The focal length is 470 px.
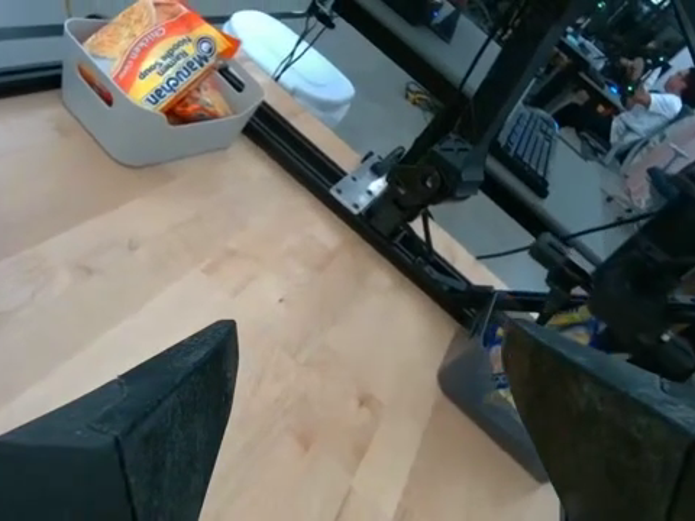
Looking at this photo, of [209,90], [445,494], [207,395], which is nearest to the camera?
[207,395]

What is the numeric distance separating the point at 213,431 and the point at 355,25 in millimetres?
959

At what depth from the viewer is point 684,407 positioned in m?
0.067

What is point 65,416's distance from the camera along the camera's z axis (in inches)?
2.41

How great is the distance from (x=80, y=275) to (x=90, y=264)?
0.049 feet

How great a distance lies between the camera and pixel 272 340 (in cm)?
44.2

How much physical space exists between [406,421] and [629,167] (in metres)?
5.179

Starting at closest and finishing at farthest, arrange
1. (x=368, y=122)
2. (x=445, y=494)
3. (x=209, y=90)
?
1. (x=445, y=494)
2. (x=209, y=90)
3. (x=368, y=122)

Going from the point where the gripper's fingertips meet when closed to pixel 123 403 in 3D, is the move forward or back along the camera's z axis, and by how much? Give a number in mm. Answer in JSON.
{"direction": "back", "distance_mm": 45}

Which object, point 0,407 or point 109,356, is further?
point 109,356

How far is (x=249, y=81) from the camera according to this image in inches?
22.24

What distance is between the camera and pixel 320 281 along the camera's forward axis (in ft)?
1.741

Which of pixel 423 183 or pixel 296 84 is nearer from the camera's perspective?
pixel 423 183

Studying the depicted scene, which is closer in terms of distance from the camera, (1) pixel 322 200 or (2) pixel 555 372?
(2) pixel 555 372

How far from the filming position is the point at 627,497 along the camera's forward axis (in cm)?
7.0

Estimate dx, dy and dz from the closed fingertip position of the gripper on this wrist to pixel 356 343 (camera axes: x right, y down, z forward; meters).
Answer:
(0.003, 0.069, 0.392)

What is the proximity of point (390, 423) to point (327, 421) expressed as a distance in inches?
2.87

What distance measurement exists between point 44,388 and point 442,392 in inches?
15.27

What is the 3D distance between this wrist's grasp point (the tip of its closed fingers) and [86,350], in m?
0.307

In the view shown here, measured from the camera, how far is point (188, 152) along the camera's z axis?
0.526 meters

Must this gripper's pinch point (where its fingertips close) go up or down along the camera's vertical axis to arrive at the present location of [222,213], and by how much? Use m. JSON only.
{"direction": "up", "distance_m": 0.072}

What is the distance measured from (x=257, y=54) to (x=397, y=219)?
34.31 inches

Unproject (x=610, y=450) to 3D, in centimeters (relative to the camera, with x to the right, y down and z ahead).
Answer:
(4.1, 3.0, 7.3)

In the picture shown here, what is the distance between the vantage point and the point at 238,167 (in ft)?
1.889

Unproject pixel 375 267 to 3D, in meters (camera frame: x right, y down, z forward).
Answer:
(0.036, 0.009, 0.605)

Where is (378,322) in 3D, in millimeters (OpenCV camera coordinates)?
(35, 71, 544)

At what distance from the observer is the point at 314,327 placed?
1.580ft
